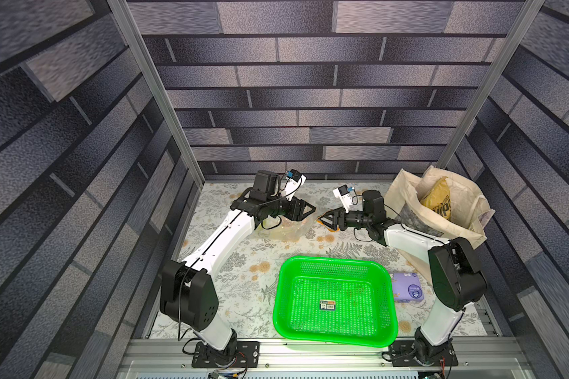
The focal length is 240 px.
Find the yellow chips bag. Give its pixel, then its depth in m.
(438, 198), 0.840 m
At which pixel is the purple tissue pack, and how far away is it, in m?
(407, 286), 0.831 m
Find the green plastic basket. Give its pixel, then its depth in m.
(349, 300), 0.862 m
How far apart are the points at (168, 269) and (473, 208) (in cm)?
90.5
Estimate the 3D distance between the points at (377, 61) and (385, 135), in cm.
31.7
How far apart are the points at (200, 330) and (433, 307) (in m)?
0.530
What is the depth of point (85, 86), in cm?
60.6
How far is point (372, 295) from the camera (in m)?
0.869
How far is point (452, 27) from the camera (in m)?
0.770
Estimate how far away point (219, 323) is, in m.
0.588
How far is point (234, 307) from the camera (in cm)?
85.0
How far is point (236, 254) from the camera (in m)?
0.978
